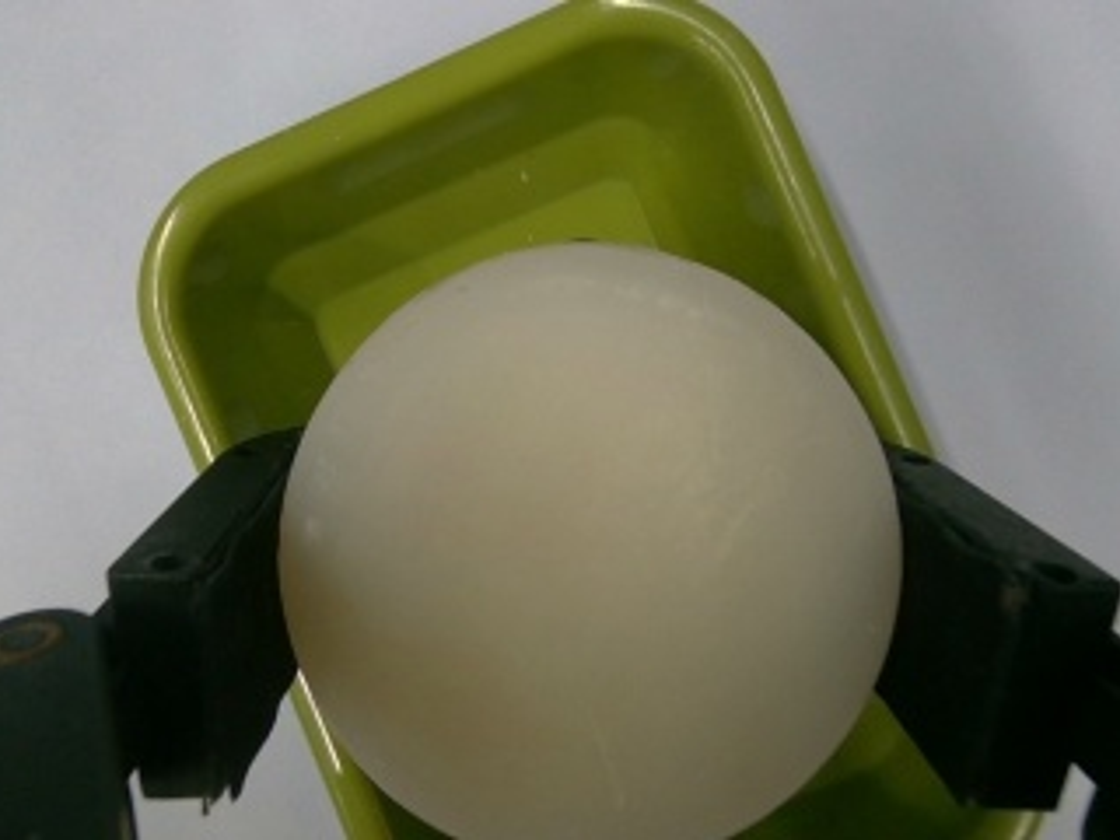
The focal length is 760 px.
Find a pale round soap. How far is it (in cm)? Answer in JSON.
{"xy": [589, 561], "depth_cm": 6.5}
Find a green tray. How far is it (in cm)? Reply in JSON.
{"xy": [600, 127], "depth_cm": 11.8}
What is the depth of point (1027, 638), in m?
0.062
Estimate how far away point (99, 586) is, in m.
0.144
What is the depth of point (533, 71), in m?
0.102
